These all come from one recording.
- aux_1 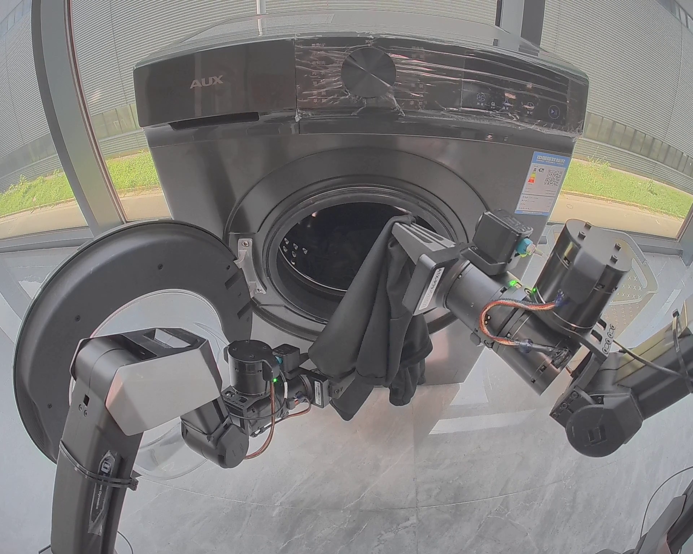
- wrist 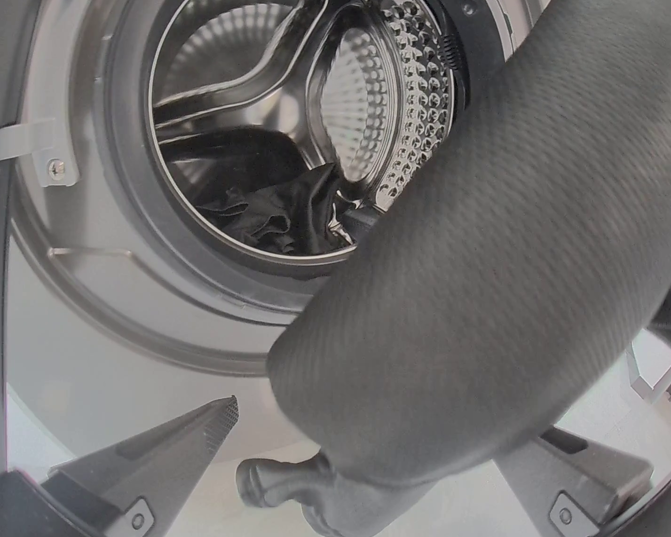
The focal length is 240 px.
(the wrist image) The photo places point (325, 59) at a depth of 13.4 in.
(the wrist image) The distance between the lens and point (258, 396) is 9.1 in.
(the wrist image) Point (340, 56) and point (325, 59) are 1.3 in apart.
